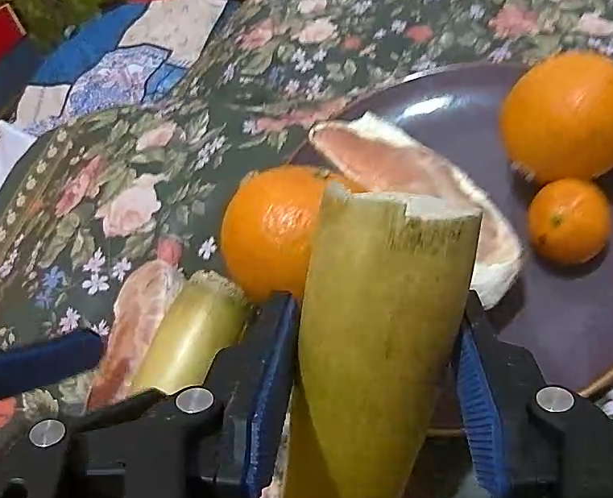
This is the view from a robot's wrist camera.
I need to know which is nearer the camera, point (403, 358) or point (271, 263).
[A] point (271, 263) [B] point (403, 358)

B

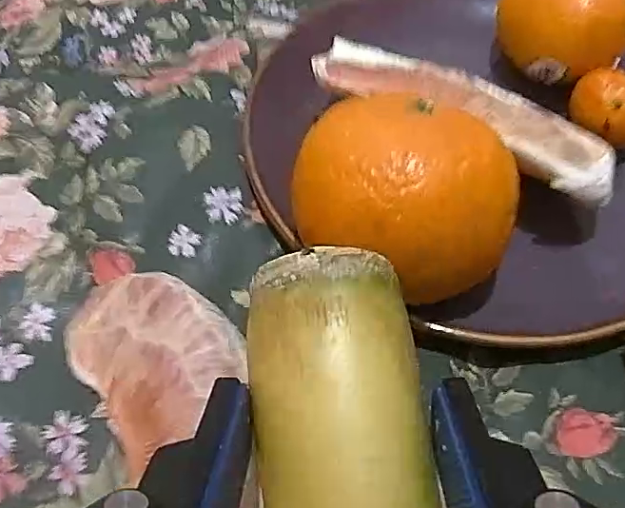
I need to know which is nearer the camera, point (420, 238) or point (57, 89).
[A] point (57, 89) [B] point (420, 238)

B

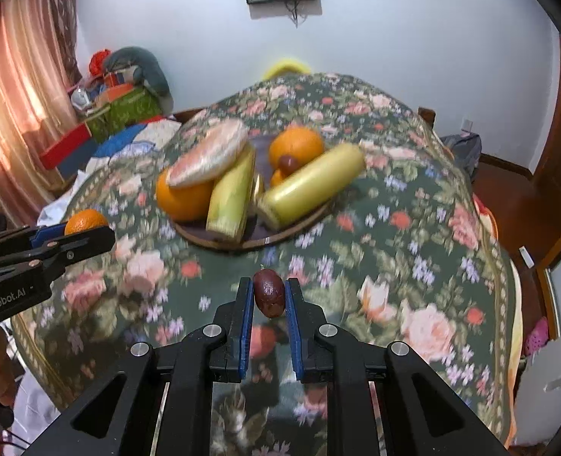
I need to know which is nearer the camera, point (220, 82) or point (333, 84).
[A] point (333, 84) [B] point (220, 82)

A

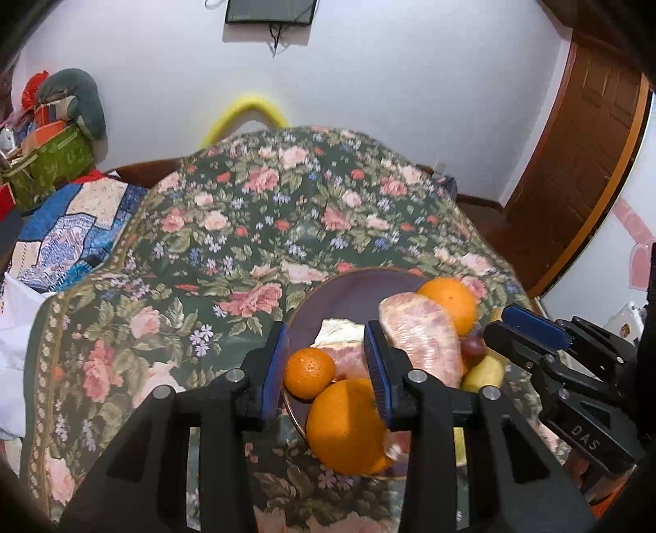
I need to know which is nearer the camera, point (472, 97) or point (278, 199).
[A] point (278, 199) [B] point (472, 97)

A

